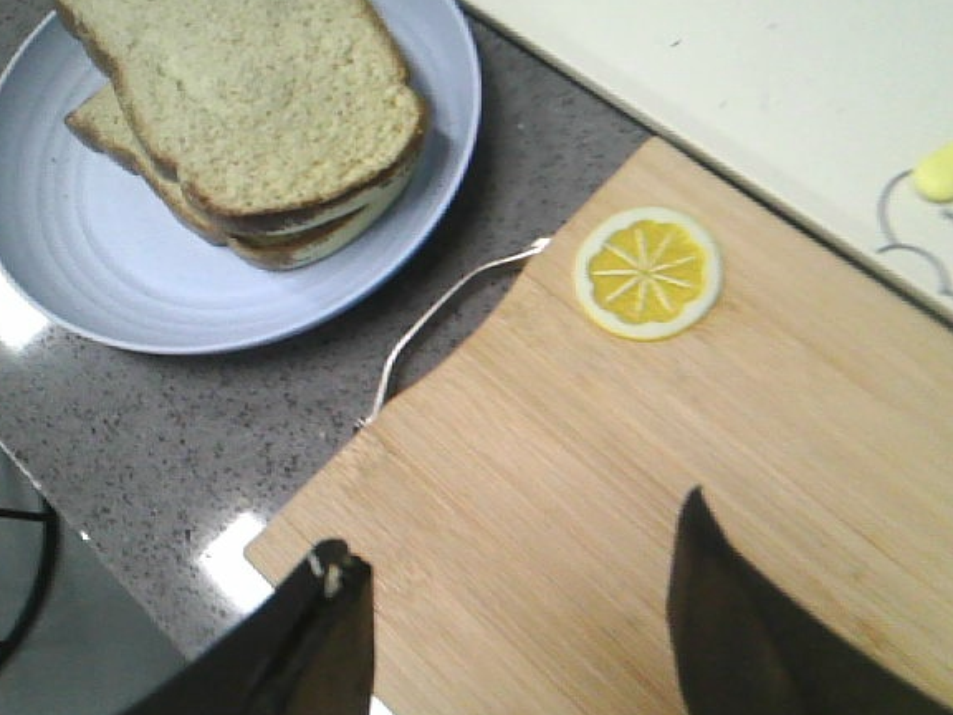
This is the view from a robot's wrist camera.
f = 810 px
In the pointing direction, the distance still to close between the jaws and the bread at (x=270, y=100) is 25 centimetres.
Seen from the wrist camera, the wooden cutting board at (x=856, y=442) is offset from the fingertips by 12 centimetres to the right.
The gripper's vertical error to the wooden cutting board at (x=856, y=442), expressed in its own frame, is 6 centimetres down.
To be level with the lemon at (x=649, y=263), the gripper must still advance 22 centimetres.
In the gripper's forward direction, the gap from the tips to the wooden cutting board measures 17 centimetres.
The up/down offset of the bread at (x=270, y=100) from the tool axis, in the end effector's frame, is 6 centimetres up.
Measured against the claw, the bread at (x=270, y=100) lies left.
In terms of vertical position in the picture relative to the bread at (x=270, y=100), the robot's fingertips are further down.
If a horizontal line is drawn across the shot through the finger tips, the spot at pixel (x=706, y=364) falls above it.
